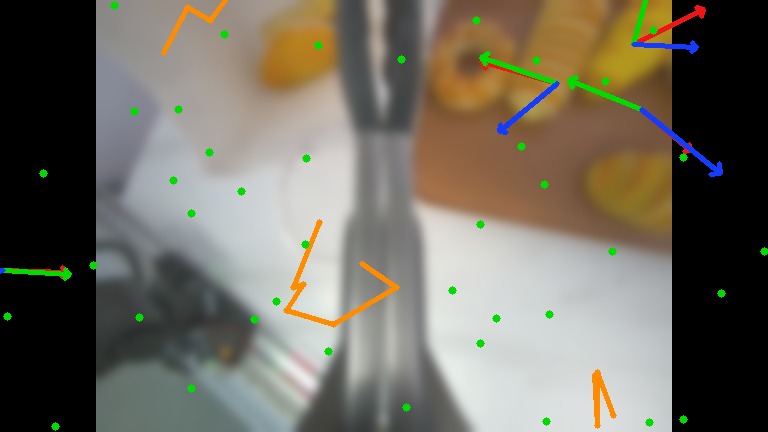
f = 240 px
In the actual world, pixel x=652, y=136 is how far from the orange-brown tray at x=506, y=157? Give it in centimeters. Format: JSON {"value_cm": 14.8}
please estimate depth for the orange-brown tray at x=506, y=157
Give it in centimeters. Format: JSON {"value_cm": 29.7}
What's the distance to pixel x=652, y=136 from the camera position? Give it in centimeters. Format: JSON {"value_cm": 26.7}
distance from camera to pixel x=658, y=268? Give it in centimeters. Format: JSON {"value_cm": 26.3}
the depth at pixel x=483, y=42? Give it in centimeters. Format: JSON {"value_cm": 29.0}
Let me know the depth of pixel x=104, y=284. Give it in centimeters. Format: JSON {"value_cm": 25.6}
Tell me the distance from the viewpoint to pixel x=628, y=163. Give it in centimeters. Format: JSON {"value_cm": 24.0}
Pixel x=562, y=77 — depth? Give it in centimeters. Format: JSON {"value_cm": 25.3}
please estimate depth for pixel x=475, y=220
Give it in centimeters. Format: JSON {"value_cm": 30.3}
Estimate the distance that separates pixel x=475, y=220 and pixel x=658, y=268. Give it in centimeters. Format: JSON {"value_cm": 18.8}
